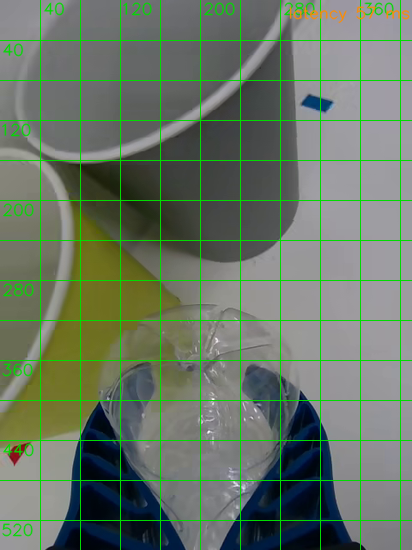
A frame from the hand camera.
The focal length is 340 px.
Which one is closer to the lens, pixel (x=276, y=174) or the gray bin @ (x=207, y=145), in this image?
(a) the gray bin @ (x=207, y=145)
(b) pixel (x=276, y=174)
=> a
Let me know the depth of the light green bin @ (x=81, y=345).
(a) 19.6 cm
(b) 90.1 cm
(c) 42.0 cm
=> a
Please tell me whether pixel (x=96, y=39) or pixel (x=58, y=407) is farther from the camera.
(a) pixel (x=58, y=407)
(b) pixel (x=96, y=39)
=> b
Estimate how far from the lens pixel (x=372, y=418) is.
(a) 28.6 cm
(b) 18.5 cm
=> a
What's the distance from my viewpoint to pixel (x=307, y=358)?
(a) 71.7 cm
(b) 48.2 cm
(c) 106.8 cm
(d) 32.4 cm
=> d
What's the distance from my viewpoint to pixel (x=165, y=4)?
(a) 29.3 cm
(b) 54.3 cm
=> a
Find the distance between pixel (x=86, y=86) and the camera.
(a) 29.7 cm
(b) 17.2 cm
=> a
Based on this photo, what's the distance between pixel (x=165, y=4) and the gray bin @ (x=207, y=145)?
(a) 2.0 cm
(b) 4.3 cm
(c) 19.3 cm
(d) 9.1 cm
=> c
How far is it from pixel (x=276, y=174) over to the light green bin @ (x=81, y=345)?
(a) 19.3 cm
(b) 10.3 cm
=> a
